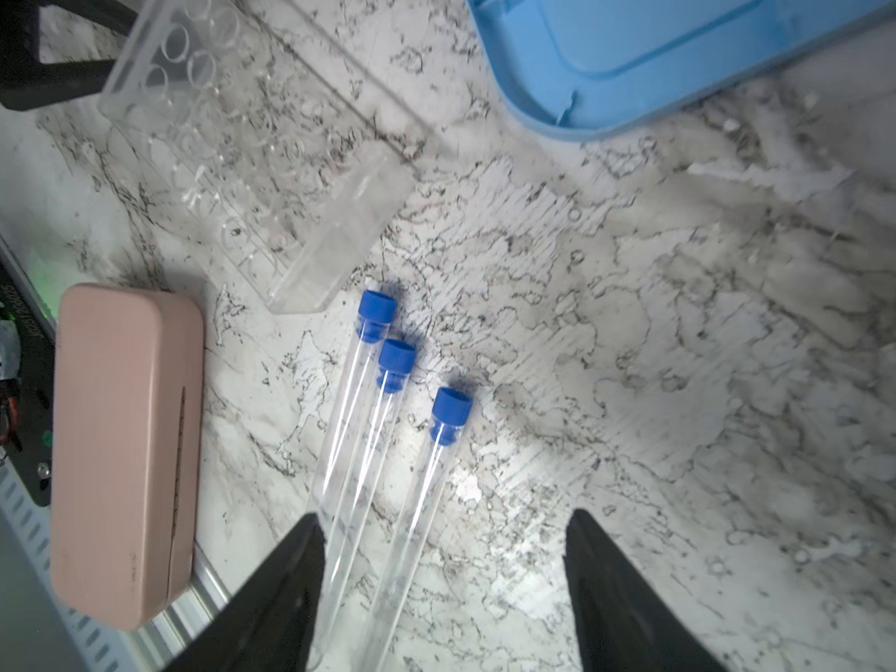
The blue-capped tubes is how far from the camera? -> Approximately 17.1 cm.
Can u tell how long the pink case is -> Looks like 16.2 cm.
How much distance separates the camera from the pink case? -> Around 18.5 cm.
